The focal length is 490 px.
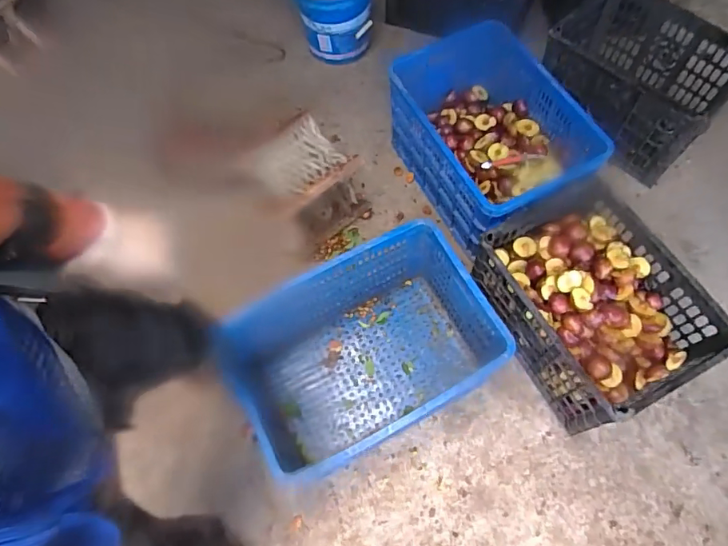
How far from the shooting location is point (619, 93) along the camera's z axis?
171.6 cm

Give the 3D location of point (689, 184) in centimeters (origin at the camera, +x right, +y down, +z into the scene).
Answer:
(109.5, -29.8, 160.3)

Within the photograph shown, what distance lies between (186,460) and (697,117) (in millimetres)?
1835

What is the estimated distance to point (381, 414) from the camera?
4.151ft

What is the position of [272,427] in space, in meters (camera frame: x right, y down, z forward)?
(-0.232, 0.392, 1.240)

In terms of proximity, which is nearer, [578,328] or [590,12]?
[578,328]

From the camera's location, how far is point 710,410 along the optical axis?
122.5 cm

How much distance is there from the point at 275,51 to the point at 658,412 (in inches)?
70.43

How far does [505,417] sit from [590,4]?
1.547 meters

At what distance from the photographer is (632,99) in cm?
168.0

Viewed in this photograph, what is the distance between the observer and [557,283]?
45.23 inches

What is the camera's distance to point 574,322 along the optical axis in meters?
1.135

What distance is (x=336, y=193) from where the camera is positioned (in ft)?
5.106

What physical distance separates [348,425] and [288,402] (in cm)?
16.6

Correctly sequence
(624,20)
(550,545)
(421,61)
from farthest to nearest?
1. (624,20)
2. (421,61)
3. (550,545)

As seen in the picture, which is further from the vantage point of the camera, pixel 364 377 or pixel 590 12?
pixel 590 12

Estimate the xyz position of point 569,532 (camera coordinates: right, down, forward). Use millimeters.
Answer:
(490, 619, 1140)

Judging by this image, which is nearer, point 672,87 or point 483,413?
point 483,413

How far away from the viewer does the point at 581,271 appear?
1156mm

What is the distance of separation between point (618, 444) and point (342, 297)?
0.803 metres

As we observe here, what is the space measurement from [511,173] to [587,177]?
24.7cm

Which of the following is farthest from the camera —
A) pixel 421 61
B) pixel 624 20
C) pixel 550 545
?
pixel 624 20

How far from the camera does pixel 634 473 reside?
46.27 inches
